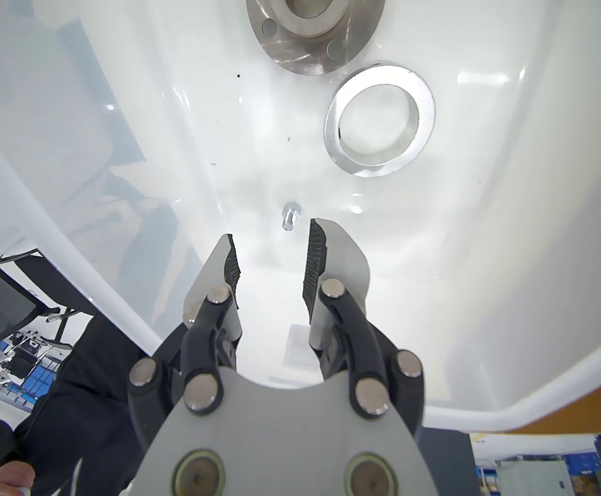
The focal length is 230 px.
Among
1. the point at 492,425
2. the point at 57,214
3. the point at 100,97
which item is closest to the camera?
the point at 57,214

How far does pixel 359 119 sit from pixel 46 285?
1.805m

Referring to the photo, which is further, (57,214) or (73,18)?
(73,18)

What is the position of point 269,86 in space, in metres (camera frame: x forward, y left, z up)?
(0.115, 0.010, 0.080)

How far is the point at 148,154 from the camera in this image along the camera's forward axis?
0.507ft

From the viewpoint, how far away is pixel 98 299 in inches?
3.76

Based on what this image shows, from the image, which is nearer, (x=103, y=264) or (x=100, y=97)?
(x=103, y=264)

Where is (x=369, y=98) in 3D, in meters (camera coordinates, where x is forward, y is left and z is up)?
(0.110, -0.041, 0.071)

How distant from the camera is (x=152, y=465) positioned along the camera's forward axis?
0.045 metres

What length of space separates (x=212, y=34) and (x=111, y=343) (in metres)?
0.804

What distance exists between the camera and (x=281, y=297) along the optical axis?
9.28 inches

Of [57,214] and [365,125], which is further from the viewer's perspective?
[365,125]

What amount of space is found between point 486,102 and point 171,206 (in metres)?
0.210

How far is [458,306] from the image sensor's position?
19.1 centimetres

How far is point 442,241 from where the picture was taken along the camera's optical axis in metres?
0.154

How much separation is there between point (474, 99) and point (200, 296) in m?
0.155

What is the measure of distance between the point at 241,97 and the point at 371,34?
69 millimetres

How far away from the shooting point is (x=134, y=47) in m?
0.113

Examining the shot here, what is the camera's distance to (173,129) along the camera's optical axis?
0.140 metres

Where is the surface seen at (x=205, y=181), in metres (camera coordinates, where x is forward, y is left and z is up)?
(0.161, 0.059, 0.042)

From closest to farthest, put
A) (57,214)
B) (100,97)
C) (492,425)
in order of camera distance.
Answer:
1. (57,214)
2. (492,425)
3. (100,97)

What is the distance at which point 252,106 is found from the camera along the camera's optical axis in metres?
0.123

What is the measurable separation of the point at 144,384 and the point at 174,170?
0.450ft
